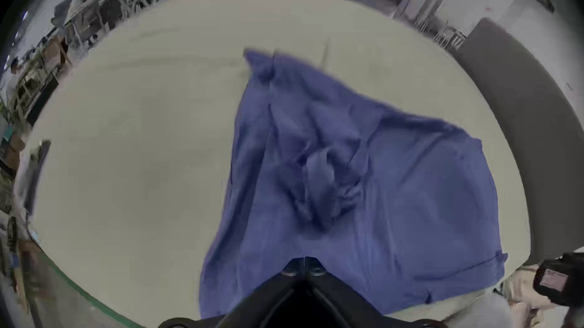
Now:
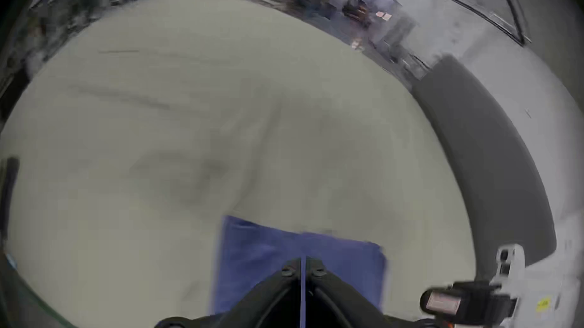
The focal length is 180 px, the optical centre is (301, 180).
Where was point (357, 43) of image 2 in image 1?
[391, 18]
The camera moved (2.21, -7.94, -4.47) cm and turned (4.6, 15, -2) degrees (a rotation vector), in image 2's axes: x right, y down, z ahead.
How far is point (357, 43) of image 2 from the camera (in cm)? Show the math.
Same point in image 1: (391, 18)
Lens distortion: too large to triangulate
Estimated depth: about 383.7 cm
